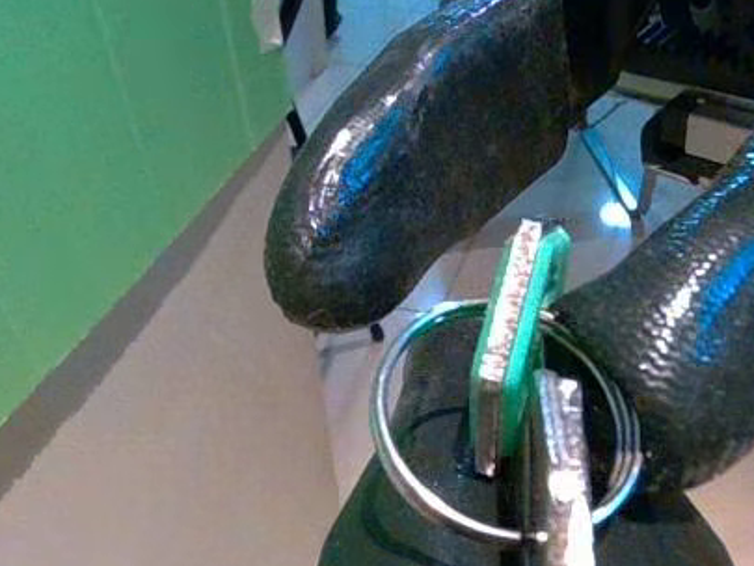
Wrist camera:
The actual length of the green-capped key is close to 2.4 cm.
